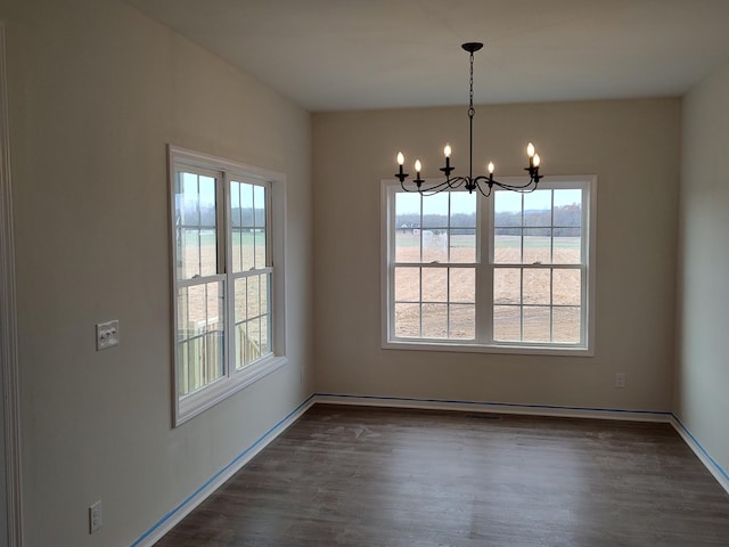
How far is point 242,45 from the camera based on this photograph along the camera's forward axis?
137 inches

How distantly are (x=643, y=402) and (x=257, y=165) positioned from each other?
3.67 meters

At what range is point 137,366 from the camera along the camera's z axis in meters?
2.96

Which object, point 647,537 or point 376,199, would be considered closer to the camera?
point 647,537

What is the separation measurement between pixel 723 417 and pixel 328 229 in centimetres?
337

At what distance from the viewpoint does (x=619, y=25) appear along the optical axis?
123 inches

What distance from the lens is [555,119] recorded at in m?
5.02

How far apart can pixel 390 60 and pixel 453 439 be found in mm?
2754

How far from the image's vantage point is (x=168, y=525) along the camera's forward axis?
321 centimetres

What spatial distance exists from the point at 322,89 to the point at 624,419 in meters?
3.64

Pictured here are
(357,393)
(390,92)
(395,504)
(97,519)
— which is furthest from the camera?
(357,393)

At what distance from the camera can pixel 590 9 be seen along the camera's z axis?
2904mm

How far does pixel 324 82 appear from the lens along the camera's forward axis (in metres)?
4.34

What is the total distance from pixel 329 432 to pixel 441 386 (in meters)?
1.18

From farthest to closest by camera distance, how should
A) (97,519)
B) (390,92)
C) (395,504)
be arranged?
(390,92) → (395,504) → (97,519)

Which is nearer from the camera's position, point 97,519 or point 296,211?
point 97,519

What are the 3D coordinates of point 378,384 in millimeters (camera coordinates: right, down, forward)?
(130, 1012, 5492)

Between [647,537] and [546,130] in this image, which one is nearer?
[647,537]

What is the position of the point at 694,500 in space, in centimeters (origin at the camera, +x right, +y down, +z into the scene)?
(193, 133, 353)

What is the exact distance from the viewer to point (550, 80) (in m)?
4.28

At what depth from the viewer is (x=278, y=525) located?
323 centimetres

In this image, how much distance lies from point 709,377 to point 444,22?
2973 millimetres

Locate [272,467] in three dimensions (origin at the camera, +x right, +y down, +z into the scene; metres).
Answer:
(-0.61, 1.30, 4.02)
